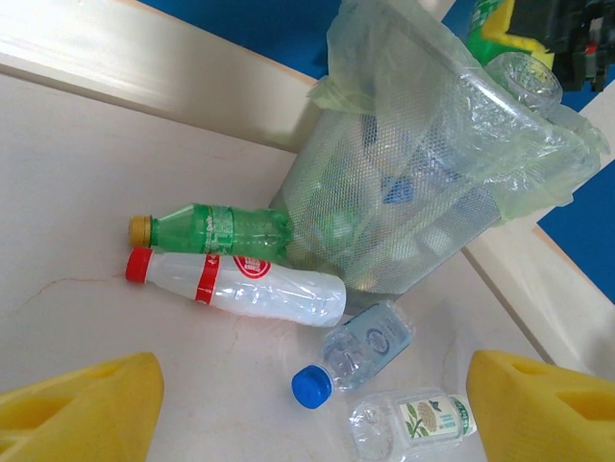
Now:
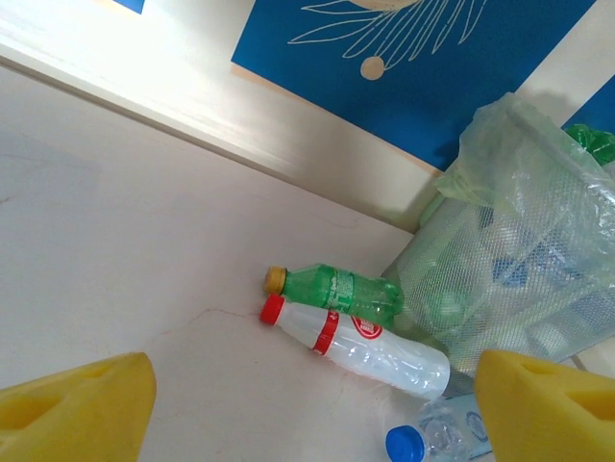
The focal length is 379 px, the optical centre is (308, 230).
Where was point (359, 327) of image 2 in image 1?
[244, 267]
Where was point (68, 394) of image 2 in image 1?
on the gripper
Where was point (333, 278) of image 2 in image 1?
[208, 218]
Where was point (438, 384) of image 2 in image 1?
[335, 310]
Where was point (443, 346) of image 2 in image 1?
[338, 269]
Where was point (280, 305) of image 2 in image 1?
[146, 259]
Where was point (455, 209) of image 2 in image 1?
[333, 121]
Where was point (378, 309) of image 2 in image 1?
[265, 243]
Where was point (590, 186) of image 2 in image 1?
[461, 76]
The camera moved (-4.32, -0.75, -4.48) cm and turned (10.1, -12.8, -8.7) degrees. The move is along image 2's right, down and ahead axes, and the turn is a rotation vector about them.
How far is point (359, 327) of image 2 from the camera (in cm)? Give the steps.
Same point in image 1: (244, 267)
Lens distortion: small
Without the rotation = (244, 267) rotated by (-10.1, 12.8, 8.7) degrees = (318, 331)
Shift in x = 318 - 359 = -41 px
Pixels from centre = 318 - 308 = 10 px
Depth = (focal length * move right - pixels from centre * move ahead) / shift = (379 * (-4.32) - 10 * (-4.48)) / (-41) = (-1637.28 - (-44.8)) / (-41) = -1592.48 / (-41) = 38.8 cm
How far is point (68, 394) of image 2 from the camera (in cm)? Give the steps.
Same point in image 1: it moves with the camera, so can't triangulate
Estimated depth ~ 7.1 cm
